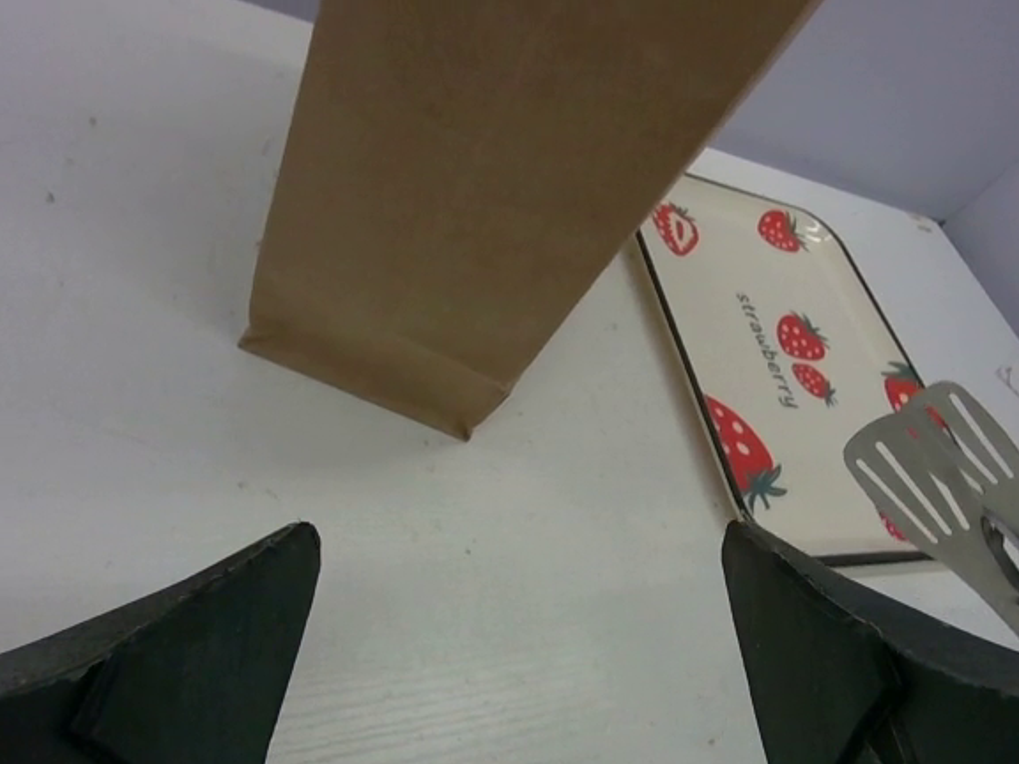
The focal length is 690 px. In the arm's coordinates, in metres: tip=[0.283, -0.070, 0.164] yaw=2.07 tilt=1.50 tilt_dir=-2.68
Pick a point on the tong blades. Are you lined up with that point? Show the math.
Tong blades: pixel (943, 471)
Where the gripper would land, going straight down: (368, 706)
Error right in the picture ≈ 0.191 m
Error up in the picture ≈ 0.079 m
Picture right, in the arm's axes = (cos(yaw), sin(yaw)) = (cos(2.07), sin(2.07)) = (-0.479, 0.878)
Picture up, in the arm's axes = (-sin(yaw), cos(yaw)) = (-0.878, -0.479)
Move = error right × picture right + error up × picture up = 0.191 × (-0.479, 0.878) + 0.079 × (-0.878, -0.479) = (-0.161, 0.130) m
New position = tip + move = (0.283, -0.070) + (-0.161, 0.130) = (0.122, 0.060) m
Distance to move = √((-0.161)² + 0.130²) = 0.207 m
Lined up (within 0.02 m)? 0.207 ≥ 0.02, so no
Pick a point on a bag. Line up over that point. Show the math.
Bag: pixel (501, 163)
Where the gripper would land, going straight down: (368, 706)
Error right in the picture ≈ -0.011 m, ignoring height (the point only appears right of the landing spot because of the viewpoint)
Error up in the picture ≈ 0.135 m
Picture right, in the arm's axes = (cos(yaw), sin(yaw)) = (cos(2.07), sin(2.07)) = (-0.479, 0.878)
Picture up, in the arm's axes = (-sin(yaw), cos(yaw)) = (-0.878, -0.479)
Move = error right × picture right + error up × picture up = -0.011 × (-0.479, 0.878) + 0.135 × (-0.878, -0.479) = (-0.113, -0.074) m
New position = tip + move = (0.283, -0.070) + (-0.113, -0.074) = (0.170, -0.144) m
Distance to move = √((-0.113)² + (-0.074)²) = 0.135 m
Lined up before the move (within 0.02 m)? 0.135 ≥ 0.02, so no
